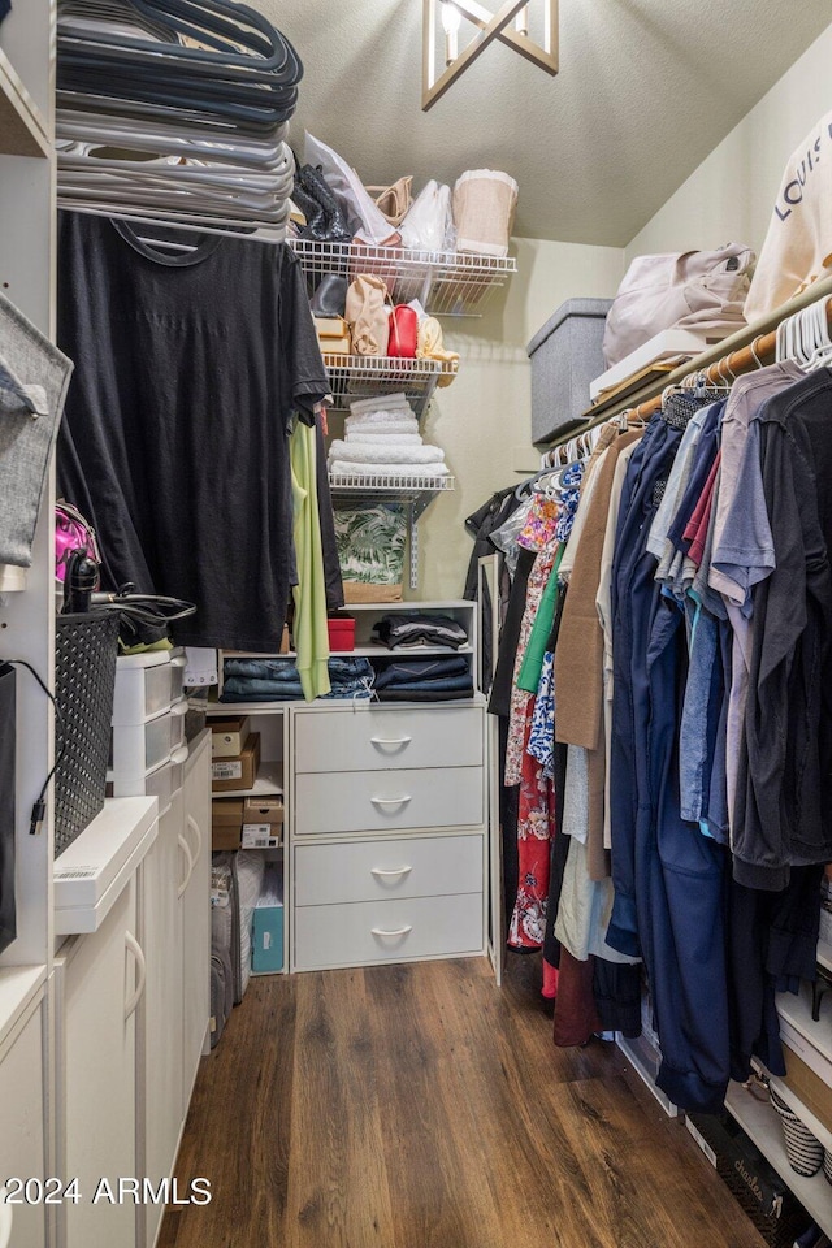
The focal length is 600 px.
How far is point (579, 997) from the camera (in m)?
1.36
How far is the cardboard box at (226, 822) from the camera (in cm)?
191.7
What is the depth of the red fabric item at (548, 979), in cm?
154.0
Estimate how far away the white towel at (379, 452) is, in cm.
188.7
